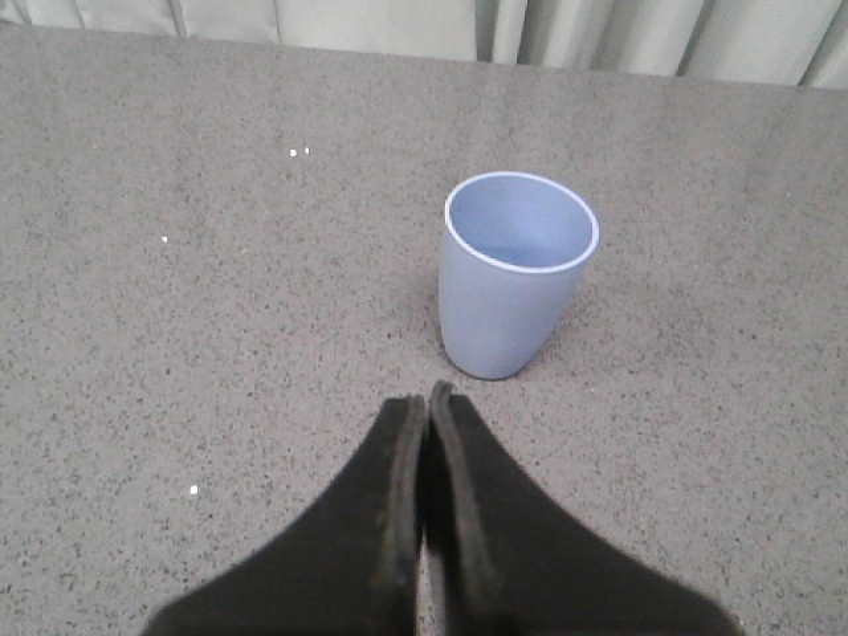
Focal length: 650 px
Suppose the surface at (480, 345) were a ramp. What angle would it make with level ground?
roughly 81 degrees

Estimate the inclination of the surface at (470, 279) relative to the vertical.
roughly 7 degrees

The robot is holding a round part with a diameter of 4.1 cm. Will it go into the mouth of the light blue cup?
yes

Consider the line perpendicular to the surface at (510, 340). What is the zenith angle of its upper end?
roughly 81 degrees

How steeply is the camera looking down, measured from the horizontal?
roughly 48 degrees

